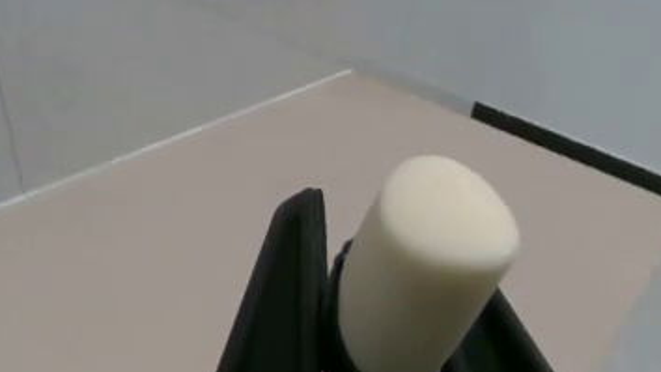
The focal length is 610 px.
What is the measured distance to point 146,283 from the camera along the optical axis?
53.7 cm

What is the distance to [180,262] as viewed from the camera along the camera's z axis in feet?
1.849

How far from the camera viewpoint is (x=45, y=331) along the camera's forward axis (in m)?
0.477

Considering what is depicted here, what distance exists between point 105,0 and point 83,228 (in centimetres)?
21.0

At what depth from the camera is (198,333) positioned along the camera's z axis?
51.0cm

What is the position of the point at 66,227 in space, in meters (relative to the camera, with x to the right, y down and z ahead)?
(-0.250, 0.039, 0.568)

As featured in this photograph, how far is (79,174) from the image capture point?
0.638 meters

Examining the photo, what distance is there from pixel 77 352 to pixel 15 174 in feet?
0.690

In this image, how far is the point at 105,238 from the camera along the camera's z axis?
569 millimetres

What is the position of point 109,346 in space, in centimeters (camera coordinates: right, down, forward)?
(-18.1, 13.0, 47.9)

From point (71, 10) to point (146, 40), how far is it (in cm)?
8.7

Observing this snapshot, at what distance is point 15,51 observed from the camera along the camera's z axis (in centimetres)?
52.5

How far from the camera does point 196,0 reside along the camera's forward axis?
648 millimetres

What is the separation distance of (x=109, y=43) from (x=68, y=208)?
16.2 cm

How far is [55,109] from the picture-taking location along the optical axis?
58.2 cm

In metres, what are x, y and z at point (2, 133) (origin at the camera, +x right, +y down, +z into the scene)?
(-0.300, -0.047, 0.555)
